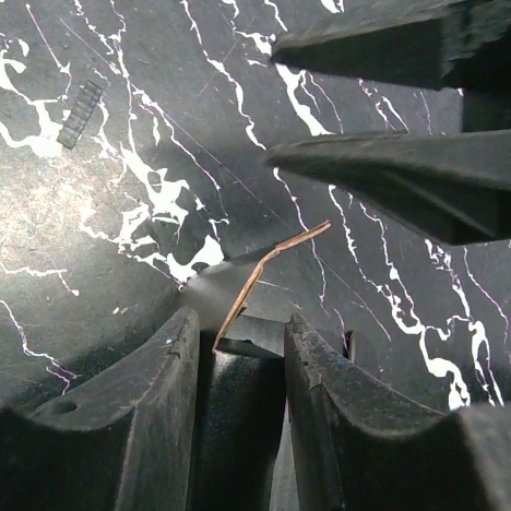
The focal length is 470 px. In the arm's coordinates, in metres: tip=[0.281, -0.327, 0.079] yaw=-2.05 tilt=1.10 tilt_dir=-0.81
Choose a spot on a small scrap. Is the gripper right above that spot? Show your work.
Small scrap: pixel (91, 92)
Spot straight below the gripper: (162, 323)
Error right in the picture ≈ -0.035 m
Error up in the picture ≈ 0.093 m
Picture right, in the arm's axes = (cos(yaw), sin(yaw)) = (cos(-2.05), sin(-2.05)) = (-0.461, -0.887)
Picture up, in the arm's axes = (-sin(yaw), cos(yaw)) = (0.887, -0.461)
Move = error right * picture right + error up * picture up = -0.035 * (-0.461, -0.887) + 0.093 * (0.887, -0.461) = (0.099, -0.012) m
New position = tip + move = (0.281, -0.327) + (0.099, -0.012) = (0.380, -0.339) m
Length of the move = sqrt(0.099^2 + (-0.012)^2) = 0.100 m
Lined up (within 0.02 m)? 0.100 >= 0.02, so no
